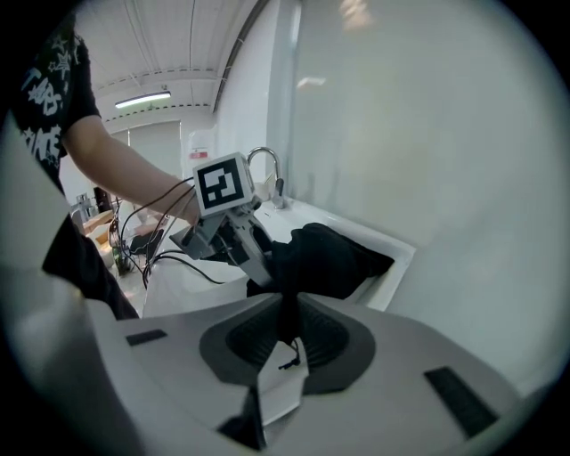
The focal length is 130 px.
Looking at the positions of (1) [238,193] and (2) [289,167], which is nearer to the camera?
(1) [238,193]

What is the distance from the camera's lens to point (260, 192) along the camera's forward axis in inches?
26.21

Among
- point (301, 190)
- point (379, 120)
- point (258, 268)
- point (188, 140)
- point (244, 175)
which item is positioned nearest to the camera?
point (244, 175)

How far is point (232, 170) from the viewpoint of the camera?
14.1cm

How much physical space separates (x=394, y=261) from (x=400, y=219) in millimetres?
185

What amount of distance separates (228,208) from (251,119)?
1.043 metres

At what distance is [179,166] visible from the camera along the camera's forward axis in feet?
10.610

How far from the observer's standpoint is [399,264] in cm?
24.7

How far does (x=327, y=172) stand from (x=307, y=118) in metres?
0.328

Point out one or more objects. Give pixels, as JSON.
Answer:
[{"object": "white tag", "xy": [280, 383]}]

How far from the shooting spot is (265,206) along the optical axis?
2.049ft

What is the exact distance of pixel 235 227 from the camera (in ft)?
0.526

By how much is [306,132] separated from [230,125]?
1.436m

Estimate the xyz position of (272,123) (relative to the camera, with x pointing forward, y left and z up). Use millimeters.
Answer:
(658, 94, 591)

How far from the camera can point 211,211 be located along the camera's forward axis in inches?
5.57

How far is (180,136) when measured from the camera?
293.1 centimetres

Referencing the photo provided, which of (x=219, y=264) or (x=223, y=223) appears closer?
(x=223, y=223)

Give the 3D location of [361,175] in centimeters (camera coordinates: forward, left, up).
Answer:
(44.7, -27.0, 19.1)
